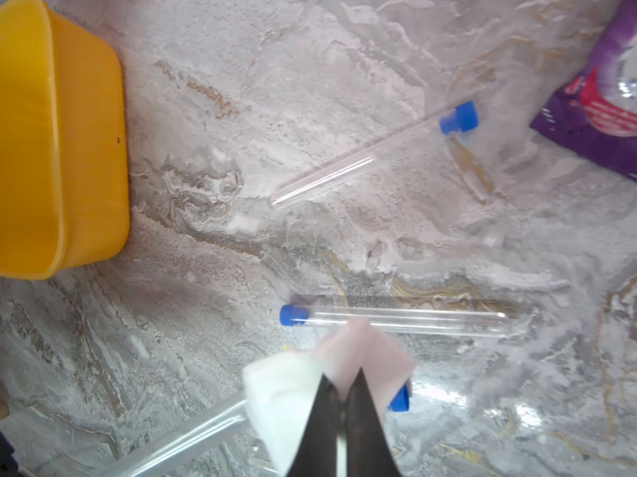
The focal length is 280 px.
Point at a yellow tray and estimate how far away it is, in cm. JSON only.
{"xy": [22, 51], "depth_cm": 30.8}
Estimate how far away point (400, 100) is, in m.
0.19
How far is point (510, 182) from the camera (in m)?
0.17
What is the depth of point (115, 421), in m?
0.33
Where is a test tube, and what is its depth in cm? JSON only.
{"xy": [449, 323], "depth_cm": 18.7}
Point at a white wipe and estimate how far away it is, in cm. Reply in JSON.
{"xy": [281, 379], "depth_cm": 11.6}
